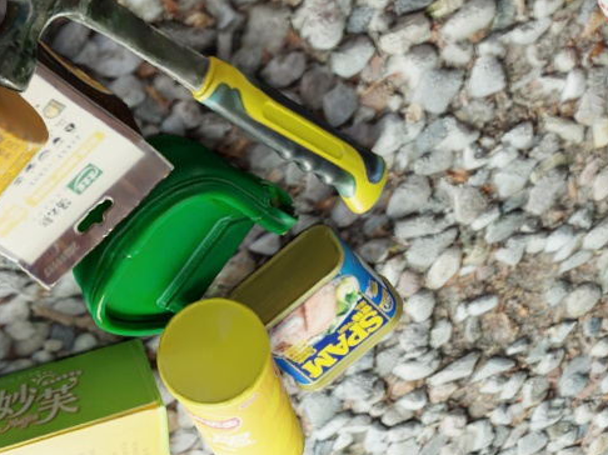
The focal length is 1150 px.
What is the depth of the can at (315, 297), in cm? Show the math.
Endpoints: (276, 364), (381, 276)
Physical span ≈ 9.9 cm
Span in the image = sqrt((381 - 276)^2 + (364 - 276)^2) = 137 px
Distance from the camera = focal length * physical span / span in the image = 1150 * 9.9 / 137 = 83.1 cm
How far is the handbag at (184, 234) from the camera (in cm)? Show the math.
Endpoints: (220, 154), (115, 335)
Physical span ≈ 13.6 cm
Span in the image = sqrt((220 - 115)^2 + (335 - 154)^2) = 209 px
Distance from the camera = focal length * physical span / span in the image = 1150 * 13.6 / 209 = 74.8 cm
